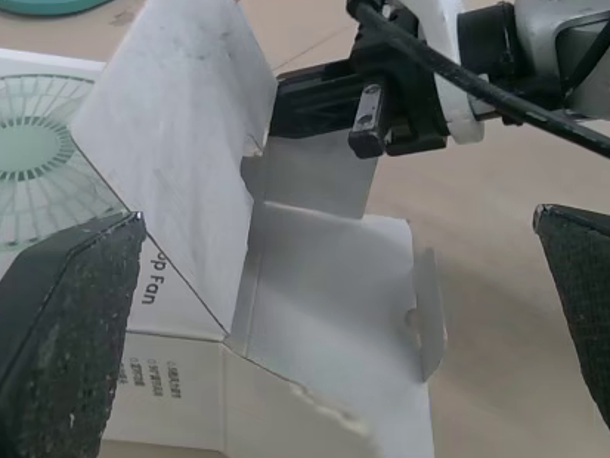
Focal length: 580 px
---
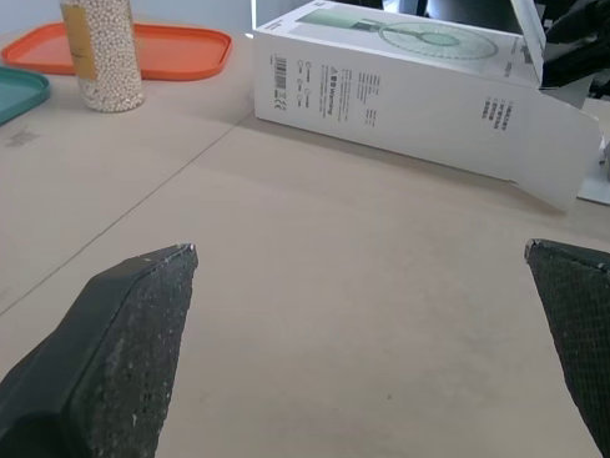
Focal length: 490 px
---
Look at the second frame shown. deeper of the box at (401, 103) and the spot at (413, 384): the box at (401, 103)
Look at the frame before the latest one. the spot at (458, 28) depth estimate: 22.7 cm
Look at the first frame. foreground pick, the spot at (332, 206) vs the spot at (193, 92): the spot at (193, 92)
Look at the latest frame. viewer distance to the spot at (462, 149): 40.0 cm
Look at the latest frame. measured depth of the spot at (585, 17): 33.1 cm
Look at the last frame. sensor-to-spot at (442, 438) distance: 21.3 cm
